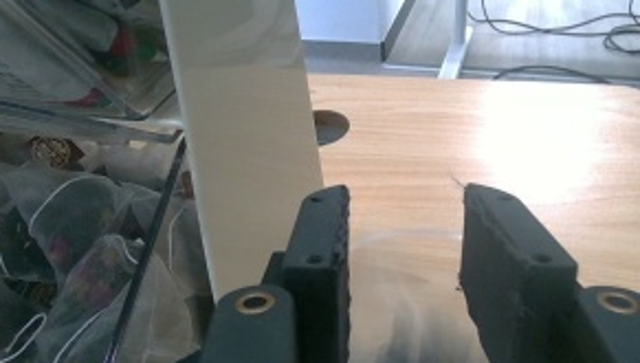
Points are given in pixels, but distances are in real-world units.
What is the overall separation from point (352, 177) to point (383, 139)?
4.6 cm

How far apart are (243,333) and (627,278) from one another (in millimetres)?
234

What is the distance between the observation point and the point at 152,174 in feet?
0.716

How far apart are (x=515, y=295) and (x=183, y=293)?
0.405ft

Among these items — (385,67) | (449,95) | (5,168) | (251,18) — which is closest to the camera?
(251,18)

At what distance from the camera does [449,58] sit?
5.583 ft

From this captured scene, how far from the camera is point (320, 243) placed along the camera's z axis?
0.272 feet

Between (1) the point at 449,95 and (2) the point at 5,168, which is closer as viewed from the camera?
(2) the point at 5,168

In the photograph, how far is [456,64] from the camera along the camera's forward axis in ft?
5.408

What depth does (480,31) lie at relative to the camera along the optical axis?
1.885 m

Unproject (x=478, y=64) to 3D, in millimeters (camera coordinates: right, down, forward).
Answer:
(572, -421, 1688)

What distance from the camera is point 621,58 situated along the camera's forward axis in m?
1.604

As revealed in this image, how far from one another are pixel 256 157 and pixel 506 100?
0.256 metres

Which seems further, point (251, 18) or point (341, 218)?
point (251, 18)

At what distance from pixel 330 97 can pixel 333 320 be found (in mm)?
337

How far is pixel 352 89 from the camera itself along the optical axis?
0.406 metres

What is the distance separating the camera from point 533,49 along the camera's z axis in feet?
5.653

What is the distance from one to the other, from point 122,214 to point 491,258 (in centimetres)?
15.9

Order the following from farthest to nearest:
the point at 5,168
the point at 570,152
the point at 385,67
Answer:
the point at 385,67 > the point at 570,152 > the point at 5,168

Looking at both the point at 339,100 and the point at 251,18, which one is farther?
the point at 339,100

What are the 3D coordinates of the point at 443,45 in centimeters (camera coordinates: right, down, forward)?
(48.2, -53.3, 184.4)

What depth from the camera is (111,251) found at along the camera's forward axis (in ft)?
0.596

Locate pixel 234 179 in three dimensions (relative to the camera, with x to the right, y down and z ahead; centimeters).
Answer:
(-2.9, -0.1, 16.9)
